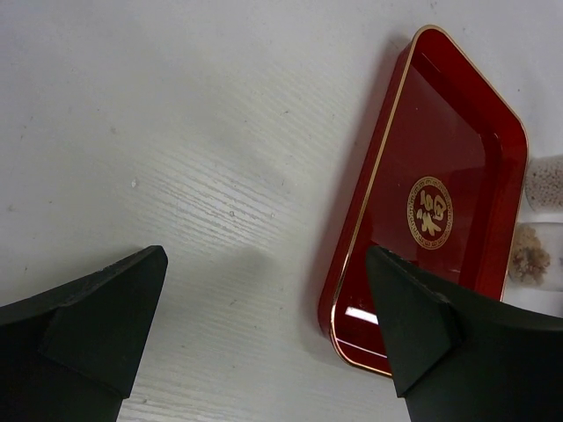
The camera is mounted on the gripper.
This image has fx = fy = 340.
- How far into the scene is pixel x=404, y=180, counting from the camera? (in inches) Format: JSON
- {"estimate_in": 9.7}
- Which is further into the scene, pixel x=308, y=216 or pixel x=223, y=345? Format: JSON
- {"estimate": "pixel x=308, y=216"}
- Okay, pixel x=146, y=171 versus pixel x=287, y=281: which one's closer to the camera? Format: JSON
- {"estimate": "pixel x=146, y=171"}
- How far off is pixel x=188, y=236 from whoever took this picture? (in inches) Format: JSON
- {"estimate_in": 6.6}
- Estimate how far from the lens pixel x=98, y=121 is. (in inches) Format: JSON
- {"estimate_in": 5.9}
